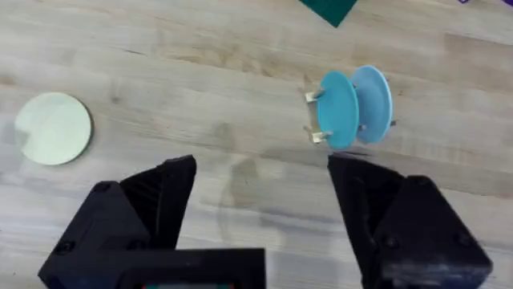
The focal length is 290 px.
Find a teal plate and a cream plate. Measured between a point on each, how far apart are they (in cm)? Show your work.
Teal plate: at (338, 110), depth ~ 42.7 cm
Cream plate: at (53, 128), depth ~ 46.8 cm
Difference in the image plane ~ 44.5 cm
Depth difference = 46.8 - 42.7 = 4.1 cm
Straight-line distance = sqrt(difference in the image plane**2 + depth difference**2) = sqrt(44.5**2 + 4.1**2) = 44.7 cm
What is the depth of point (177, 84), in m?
0.48
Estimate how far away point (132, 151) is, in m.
0.47
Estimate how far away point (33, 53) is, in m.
0.47
